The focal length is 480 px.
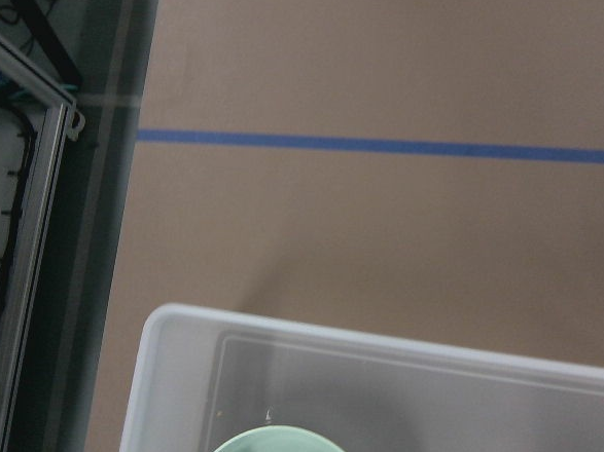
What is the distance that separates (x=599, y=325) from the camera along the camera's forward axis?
319mm

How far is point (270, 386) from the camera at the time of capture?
0.332m

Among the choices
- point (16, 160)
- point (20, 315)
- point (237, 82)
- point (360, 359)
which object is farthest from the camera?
point (16, 160)

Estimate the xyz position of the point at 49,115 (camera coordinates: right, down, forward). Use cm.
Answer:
(-66.2, -29.1, 125.2)

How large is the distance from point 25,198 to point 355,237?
3.672 ft

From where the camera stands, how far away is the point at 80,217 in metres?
1.290

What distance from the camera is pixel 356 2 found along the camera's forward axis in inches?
15.17

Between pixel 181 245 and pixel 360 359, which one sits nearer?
pixel 360 359

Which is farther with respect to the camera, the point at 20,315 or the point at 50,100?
the point at 50,100

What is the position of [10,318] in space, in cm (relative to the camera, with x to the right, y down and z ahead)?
(-68.5, 21.9, 111.8)

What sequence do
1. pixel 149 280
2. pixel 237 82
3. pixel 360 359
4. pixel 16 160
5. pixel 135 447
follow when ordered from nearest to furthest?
pixel 135 447 < pixel 360 359 < pixel 149 280 < pixel 237 82 < pixel 16 160

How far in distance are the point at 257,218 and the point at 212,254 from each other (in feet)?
0.142

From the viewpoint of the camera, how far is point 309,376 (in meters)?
0.330

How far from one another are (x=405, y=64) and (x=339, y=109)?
0.205 ft

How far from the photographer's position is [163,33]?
0.400 metres

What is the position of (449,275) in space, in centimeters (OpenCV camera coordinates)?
(10.3, 3.5, 33.6)

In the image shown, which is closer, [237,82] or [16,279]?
[237,82]

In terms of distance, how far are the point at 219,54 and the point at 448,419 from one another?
0.322m

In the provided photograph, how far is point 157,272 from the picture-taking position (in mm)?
359

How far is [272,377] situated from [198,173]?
0.163 metres

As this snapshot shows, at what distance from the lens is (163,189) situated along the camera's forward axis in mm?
372

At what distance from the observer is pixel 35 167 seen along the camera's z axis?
121.2cm

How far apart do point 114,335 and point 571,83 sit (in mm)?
385
